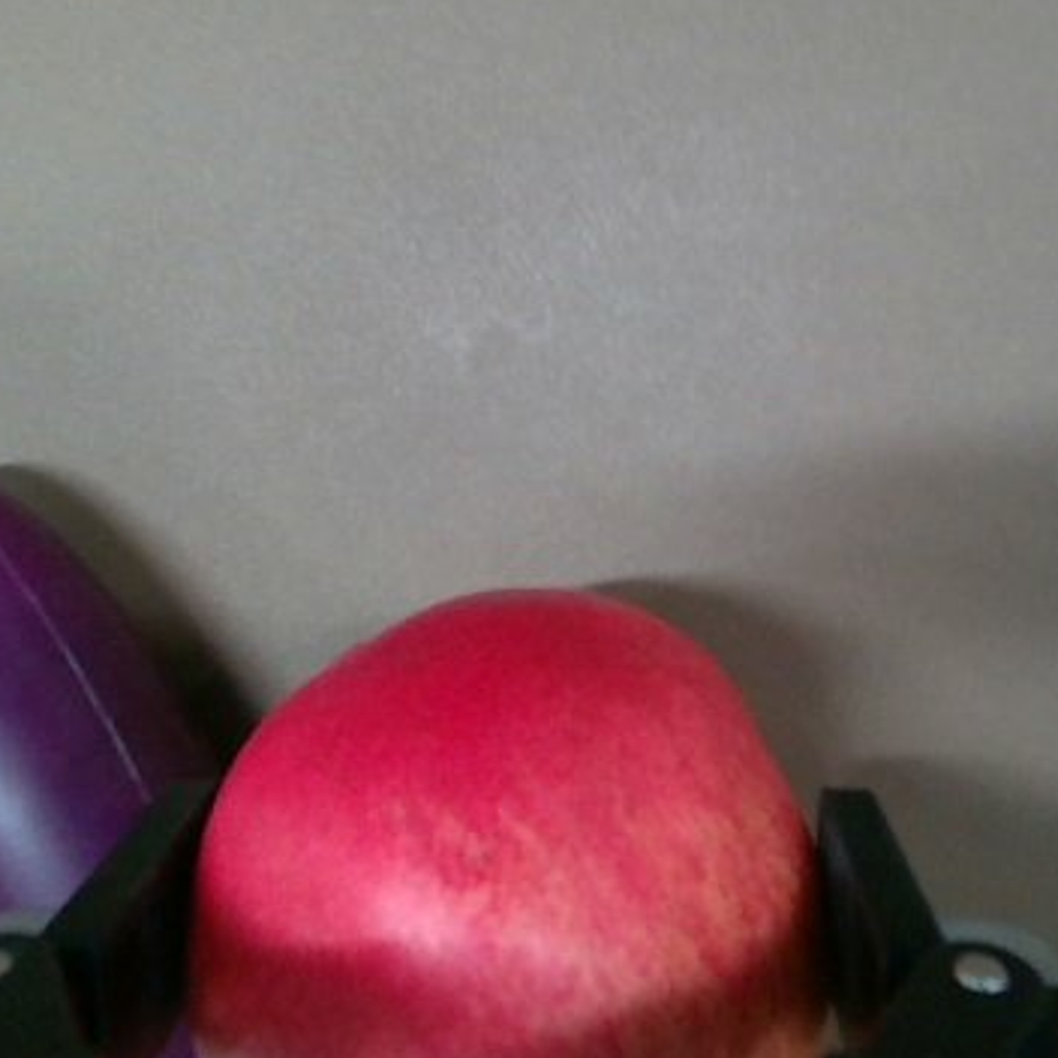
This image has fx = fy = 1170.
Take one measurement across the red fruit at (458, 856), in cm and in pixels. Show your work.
Physical size ≈ 6.9 cm
Edge pixels: (202, 856), (813, 856)
Size in pixels = 813 - 202 = 611 px
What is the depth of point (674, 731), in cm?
13.2
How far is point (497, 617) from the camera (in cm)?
14.3
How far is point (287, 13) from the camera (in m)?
0.190
